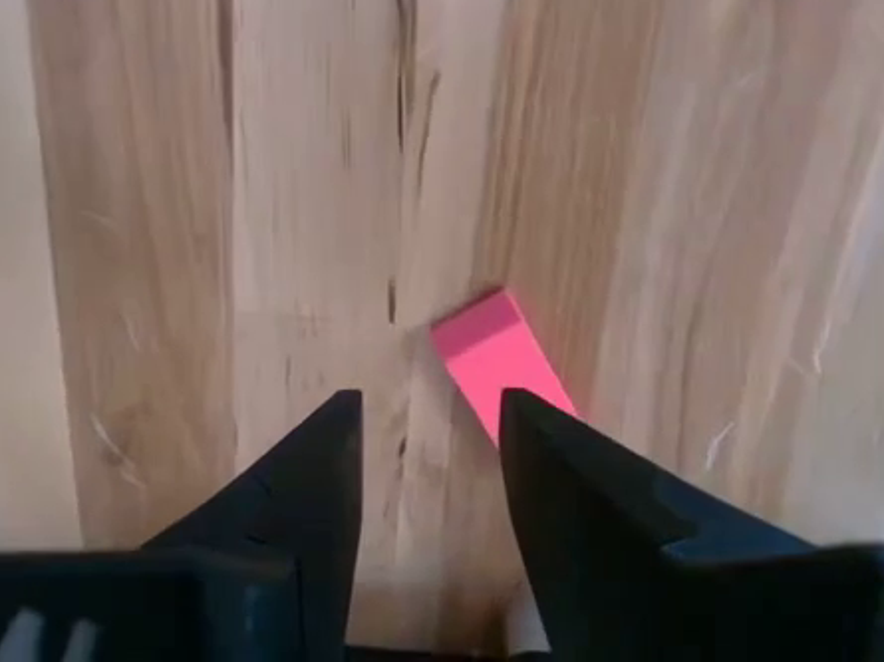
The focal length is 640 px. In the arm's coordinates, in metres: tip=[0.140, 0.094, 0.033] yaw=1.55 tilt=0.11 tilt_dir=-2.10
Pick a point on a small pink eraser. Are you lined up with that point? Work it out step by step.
Small pink eraser: at (487, 344)
Going straight down, the gripper lands at: (440, 326)
Error right in the picture ≈ 0.011 m
Error up in the picture ≈ -0.004 m
Picture right, in the arm's axes = (cos(yaw), sin(yaw)) = (cos(1.55), sin(1.55)) = (0.021, 1.000)
Picture up, in the arm's axes = (-sin(yaw), cos(yaw)) = (-1.000, 0.021)
Move = error right × picture right + error up × picture up = 0.011 × (0.021, 1.000) + (-0.004) × (-1.000, 0.021) = (0.004, 0.011) m
Goal = tip + move = (0.140, 0.094) + (0.004, 0.011) = (0.144, 0.105) m
Distance to move = √(0.004² + 0.011²) = 0.012 m
Lined up (within 0.02 m)? 0.012 < 0.02, so yes
